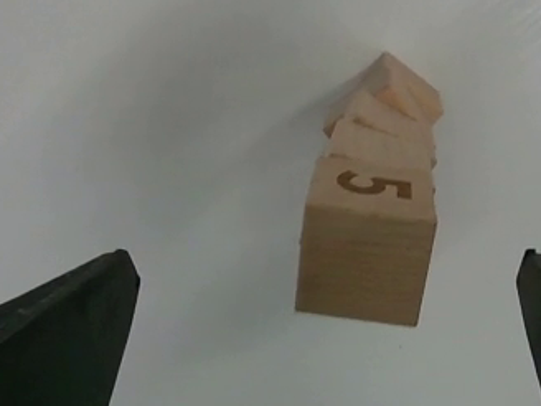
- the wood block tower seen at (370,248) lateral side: right
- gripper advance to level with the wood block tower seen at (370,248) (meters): 0.005
